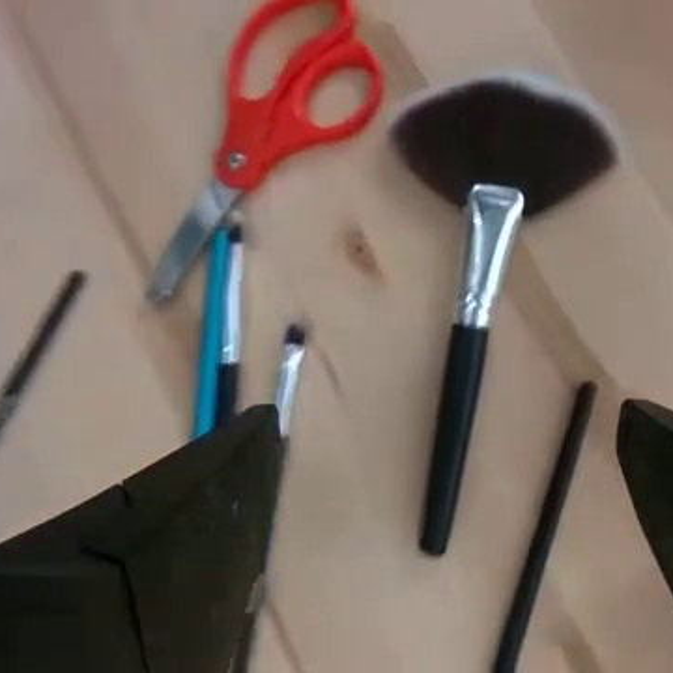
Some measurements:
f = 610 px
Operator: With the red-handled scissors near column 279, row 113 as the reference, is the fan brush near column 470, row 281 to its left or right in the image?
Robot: right
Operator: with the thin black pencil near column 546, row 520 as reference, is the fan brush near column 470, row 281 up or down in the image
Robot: up
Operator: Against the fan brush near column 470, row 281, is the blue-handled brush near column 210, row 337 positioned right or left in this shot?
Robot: left
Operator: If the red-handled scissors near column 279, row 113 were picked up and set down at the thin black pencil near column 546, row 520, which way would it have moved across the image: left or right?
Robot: right
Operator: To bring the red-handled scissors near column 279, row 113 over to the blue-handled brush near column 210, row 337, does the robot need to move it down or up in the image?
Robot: down
